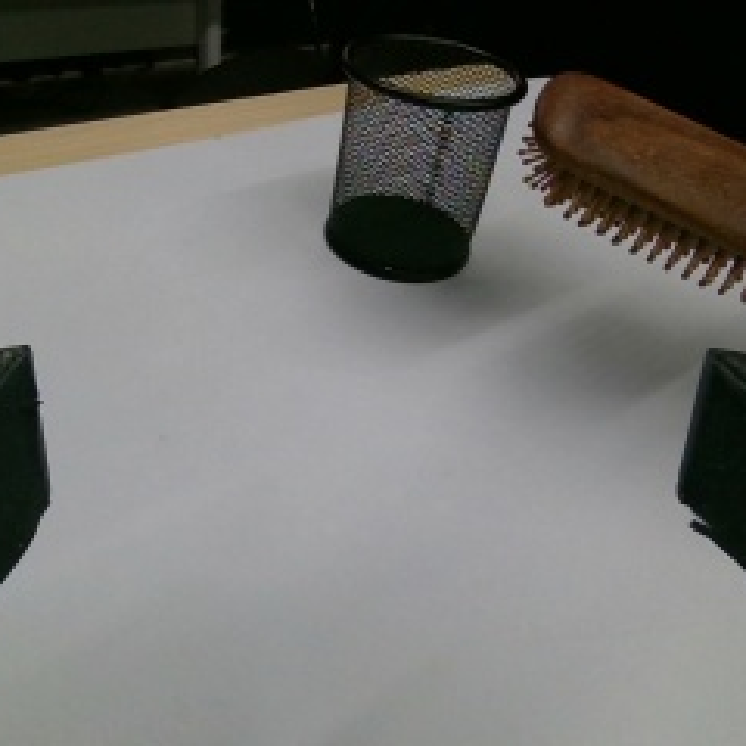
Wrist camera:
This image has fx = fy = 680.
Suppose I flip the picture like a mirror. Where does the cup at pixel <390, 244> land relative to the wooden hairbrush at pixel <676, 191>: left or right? right
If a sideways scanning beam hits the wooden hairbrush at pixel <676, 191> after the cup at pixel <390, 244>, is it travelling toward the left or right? right
